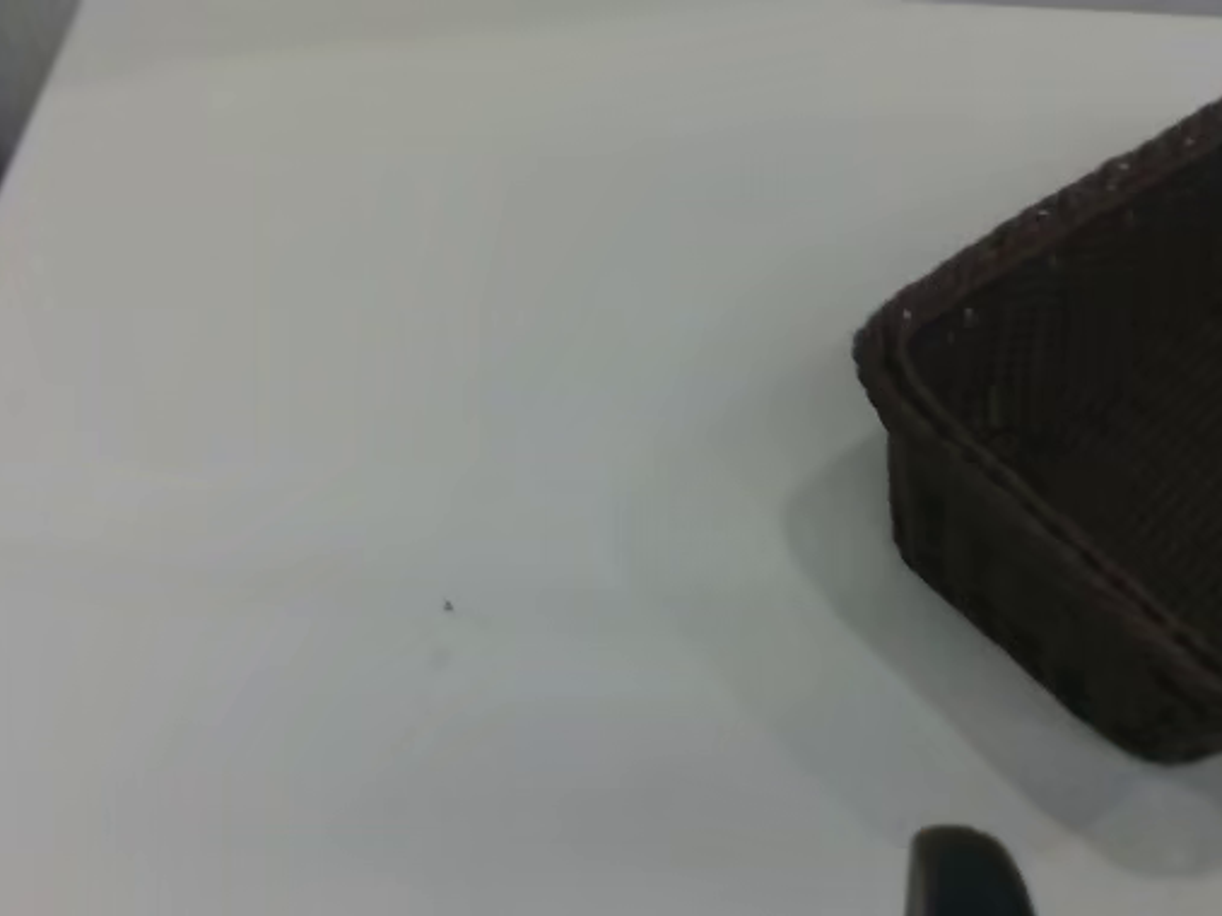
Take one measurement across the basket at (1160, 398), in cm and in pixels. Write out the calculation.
Actual size ≈ 21.3 cm
Opposite edges: (1148, 143), (1148, 758)
Size in the image = 758 - 143 = 615 px
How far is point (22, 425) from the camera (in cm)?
55.7
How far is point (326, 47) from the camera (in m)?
0.686
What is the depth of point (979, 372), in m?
0.513
